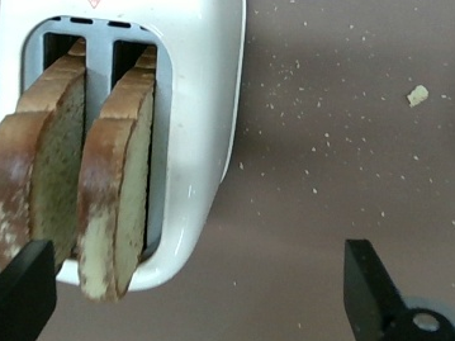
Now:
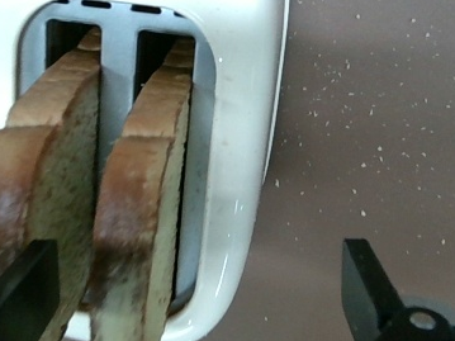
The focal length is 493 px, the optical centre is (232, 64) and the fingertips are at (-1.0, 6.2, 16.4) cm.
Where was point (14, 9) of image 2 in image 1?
[19, 25]
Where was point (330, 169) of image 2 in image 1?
[285, 153]
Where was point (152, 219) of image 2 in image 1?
[119, 173]
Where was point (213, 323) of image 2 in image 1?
[177, 268]
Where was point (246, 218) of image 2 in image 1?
[200, 183]
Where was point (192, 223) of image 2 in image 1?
[157, 189]
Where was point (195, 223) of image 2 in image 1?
[160, 188]
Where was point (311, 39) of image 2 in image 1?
[266, 43]
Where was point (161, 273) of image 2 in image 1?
[132, 222]
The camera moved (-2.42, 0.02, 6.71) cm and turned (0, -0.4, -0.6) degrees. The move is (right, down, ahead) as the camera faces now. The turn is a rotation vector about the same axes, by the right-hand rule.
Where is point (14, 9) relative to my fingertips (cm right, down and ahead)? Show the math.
In image 1: (19, 25)
Lens distortion: small
Corrected for the turn = (19, 25) rotated by (0, 0.4, 0.6) degrees = (23, 23)
Disparity in y = 23 - 9 = 14 px
Pixels from centre = 23 - 64 = -41 px
Depth = (focal length * move down - pixels from centre * move ahead) / disparity = (493 * 0.02 - (-41) * 6.71) / 14 = (9.86 - (-275.11)) / 14 = 284.97 / 14 = 20.4 cm
Right of the camera = (x - centre x) * depth / focal length = (14 - 232) * 20.4 / 493 = -9.0 cm
Down from the camera = (y - centre y) * depth / focal length = (9 - 64) * 20.4 / 493 = -2.3 cm
From the fingertips = (right, down, depth) - fingertips = (-9.0, -2.3, 20.4) - (-1.0, 6.2, 16.4) = (-8.0, -8.5, 4.0) cm
Is that point where the fingertips would close? no
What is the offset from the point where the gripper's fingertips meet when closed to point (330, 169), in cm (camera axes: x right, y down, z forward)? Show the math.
In image 1: (285, 153)
Lens distortion: small
Corrected for the turn = (285, 153) rotated by (0, 0.4, 0.6) degrees = (288, 154)
Disparity in x = 288 - 330 = -42 px
Pixels from centre = 288 - 232 = 56 px
Depth = (focal length * move right - pixels from centre * move ahead) / disparity = (493 * (-2.42) - 56 * 6.71) / (-42) = (-1193.06 - 375.76) / (-42) = -1568.82 / (-42) = 37.4 cm
Right of the camera = (x - centre x) * depth / focal length = (330 - 232) * 37.4 / 493 = 7.4 cm
Down from the camera = (y - centre y) * depth / focal length = (169 - 64) * 37.4 / 493 = 8.0 cm
From the fingertips = (right, down, depth) - fingertips = (7.4, 8.0, 37.4) - (-1.0, 6.2, 16.4) = (8.4, 1.8, 21.0) cm
Is that point where the fingertips would close? no
